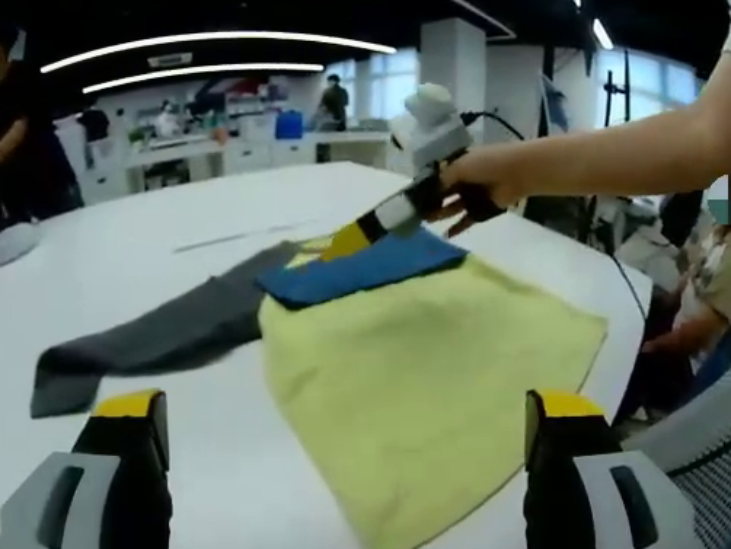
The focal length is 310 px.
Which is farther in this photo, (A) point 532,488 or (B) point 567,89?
(B) point 567,89

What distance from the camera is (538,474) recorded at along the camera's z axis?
66mm

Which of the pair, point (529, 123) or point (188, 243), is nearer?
point (188, 243)

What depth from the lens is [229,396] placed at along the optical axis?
9.10 inches

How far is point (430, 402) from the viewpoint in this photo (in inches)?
9.47

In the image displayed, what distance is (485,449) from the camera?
19.6 cm

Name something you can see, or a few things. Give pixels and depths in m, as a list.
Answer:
- round white tabletop [157,249]: 0.454 m

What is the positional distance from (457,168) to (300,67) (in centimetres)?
598.7

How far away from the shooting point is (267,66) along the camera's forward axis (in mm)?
4443

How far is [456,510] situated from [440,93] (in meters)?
0.35

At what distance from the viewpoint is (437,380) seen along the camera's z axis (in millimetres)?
262

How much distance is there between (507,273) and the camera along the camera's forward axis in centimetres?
44.1

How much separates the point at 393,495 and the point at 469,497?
5.3 centimetres

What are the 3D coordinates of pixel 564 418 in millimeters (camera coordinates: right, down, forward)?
(64, 46, 75)

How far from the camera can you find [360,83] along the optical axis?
5.00 metres

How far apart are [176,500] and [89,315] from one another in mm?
283

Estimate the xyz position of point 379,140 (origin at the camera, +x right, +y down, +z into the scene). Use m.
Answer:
(0.152, -1.328, 2.870)

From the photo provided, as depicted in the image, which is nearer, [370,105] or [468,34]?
[468,34]
